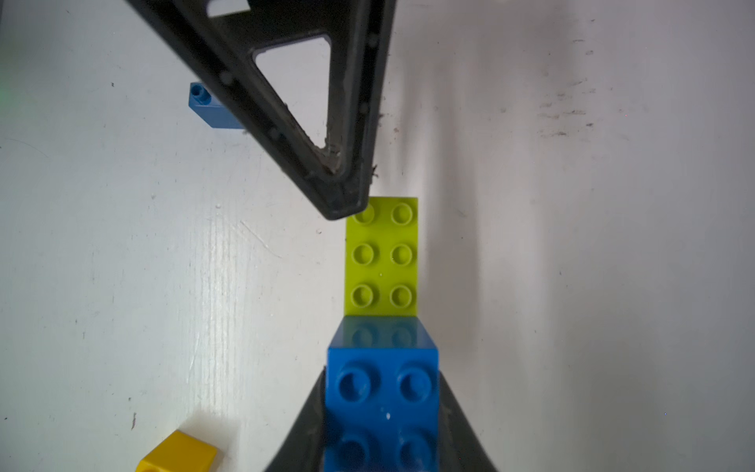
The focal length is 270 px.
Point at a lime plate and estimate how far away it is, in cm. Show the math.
Location: (382, 255)
Endpoints: (346, 256), (417, 257)
Span in pixels = √((417 − 346)² + (257 − 256)²) = 71 px
True span ≈ 3.1 cm
Distance from the camera = focal length × true span ÷ span in pixels = 270 × 3.1 ÷ 71 = 11.8 cm
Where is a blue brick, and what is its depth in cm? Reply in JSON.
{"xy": [382, 367], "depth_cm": 7.5}
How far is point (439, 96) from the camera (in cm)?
22.2
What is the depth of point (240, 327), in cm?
18.9
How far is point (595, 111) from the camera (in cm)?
23.3
